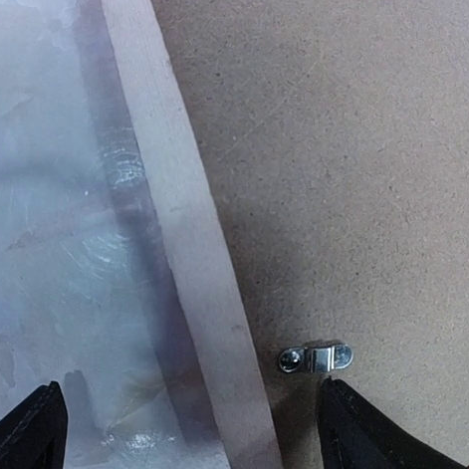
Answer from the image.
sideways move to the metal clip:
4 centimeters to the right
